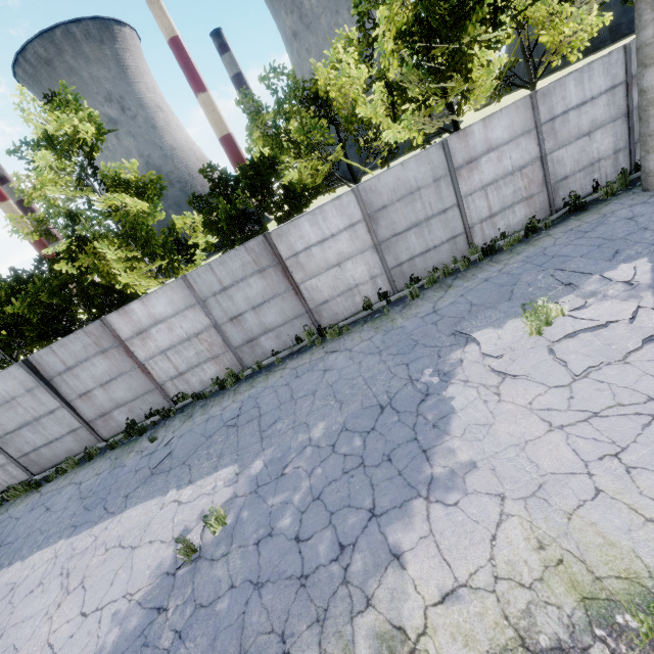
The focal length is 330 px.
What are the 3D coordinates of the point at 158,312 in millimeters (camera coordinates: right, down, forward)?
(-5333, -470, 10375)

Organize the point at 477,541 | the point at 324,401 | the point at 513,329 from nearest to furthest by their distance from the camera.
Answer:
the point at 477,541 → the point at 513,329 → the point at 324,401

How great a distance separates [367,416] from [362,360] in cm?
212

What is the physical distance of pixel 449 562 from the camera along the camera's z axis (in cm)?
395

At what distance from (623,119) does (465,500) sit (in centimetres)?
1274

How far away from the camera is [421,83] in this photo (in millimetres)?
9719

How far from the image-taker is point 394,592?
3.95 metres

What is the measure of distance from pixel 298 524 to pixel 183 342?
7484 millimetres

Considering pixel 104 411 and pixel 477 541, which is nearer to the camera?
pixel 477 541

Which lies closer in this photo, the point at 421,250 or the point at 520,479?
the point at 520,479

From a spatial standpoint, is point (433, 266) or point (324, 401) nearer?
point (324, 401)

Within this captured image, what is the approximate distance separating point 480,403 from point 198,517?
5.81m

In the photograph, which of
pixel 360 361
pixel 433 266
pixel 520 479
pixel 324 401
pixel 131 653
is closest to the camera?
pixel 520 479

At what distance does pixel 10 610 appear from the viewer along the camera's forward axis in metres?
6.61

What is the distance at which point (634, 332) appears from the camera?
215 inches

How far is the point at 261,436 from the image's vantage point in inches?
306

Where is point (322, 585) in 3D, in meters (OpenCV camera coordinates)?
(-0.06, 3.46, 4.38)

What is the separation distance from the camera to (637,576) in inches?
125

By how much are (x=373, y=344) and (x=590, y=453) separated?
535 centimetres

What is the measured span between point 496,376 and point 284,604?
16.3 feet

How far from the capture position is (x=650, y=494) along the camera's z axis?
12.0 ft

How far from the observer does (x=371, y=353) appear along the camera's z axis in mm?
8727

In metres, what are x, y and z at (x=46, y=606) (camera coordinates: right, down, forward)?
(-5.38, 5.36, 6.27)
